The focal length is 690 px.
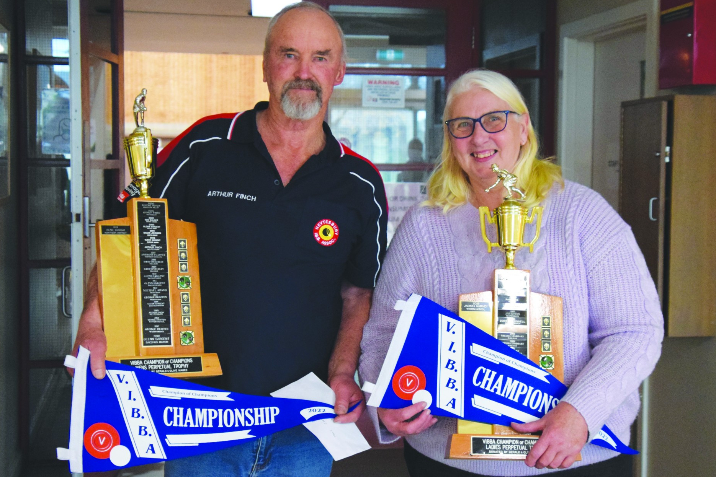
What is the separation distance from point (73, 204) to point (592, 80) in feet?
9.41

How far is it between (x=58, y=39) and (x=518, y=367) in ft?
10.4

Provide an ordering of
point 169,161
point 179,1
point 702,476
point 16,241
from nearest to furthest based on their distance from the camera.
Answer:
1. point 169,161
2. point 702,476
3. point 16,241
4. point 179,1

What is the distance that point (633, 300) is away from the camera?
5.00 feet

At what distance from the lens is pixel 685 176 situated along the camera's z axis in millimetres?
2839

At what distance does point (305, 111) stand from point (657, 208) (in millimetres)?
1818

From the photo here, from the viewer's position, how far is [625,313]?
1527 millimetres

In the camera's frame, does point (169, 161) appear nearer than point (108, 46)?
Yes

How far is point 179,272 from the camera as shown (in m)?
1.64

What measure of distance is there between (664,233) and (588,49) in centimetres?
152

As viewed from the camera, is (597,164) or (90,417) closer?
(90,417)

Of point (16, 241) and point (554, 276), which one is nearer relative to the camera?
point (554, 276)

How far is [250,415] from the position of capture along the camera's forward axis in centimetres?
159

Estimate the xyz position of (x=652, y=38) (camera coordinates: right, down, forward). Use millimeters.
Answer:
(1350, -919, 3195)

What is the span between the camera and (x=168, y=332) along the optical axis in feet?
5.21

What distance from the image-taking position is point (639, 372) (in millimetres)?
1509

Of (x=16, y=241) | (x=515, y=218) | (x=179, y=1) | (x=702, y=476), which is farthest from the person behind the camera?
(x=179, y=1)

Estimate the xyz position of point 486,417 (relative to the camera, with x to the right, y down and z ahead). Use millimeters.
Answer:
(271, 378, 1463)

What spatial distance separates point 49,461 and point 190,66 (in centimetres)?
1953

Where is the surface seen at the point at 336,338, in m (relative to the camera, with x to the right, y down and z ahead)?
(-0.06, 0.26, 1.80)

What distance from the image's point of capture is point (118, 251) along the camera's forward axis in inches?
62.3

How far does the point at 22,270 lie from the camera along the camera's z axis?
3586mm

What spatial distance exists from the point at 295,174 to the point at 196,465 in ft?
2.47
